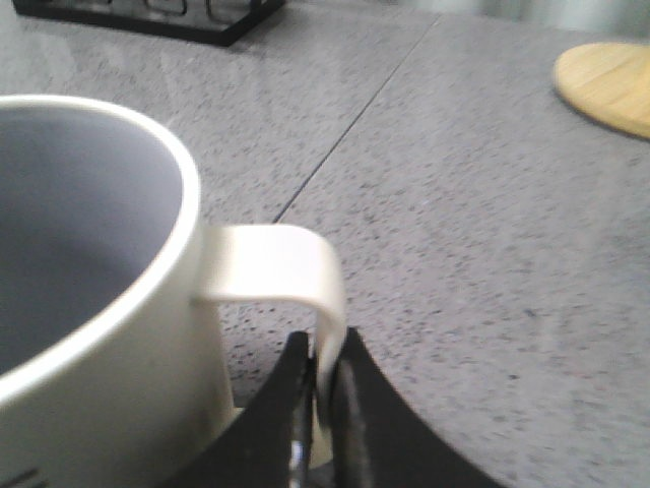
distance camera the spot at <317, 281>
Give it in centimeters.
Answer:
Looks like 9.2 cm.
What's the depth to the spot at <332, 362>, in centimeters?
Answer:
Roughly 9.8 cm from the viewpoint.
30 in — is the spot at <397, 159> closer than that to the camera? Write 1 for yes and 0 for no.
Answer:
1
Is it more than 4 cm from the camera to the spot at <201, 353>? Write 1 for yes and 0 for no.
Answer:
1
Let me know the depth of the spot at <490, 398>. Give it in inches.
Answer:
The camera is 6.8 in from the spot at <490, 398>.
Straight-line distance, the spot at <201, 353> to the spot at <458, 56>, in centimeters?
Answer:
It's about 36.2 cm.
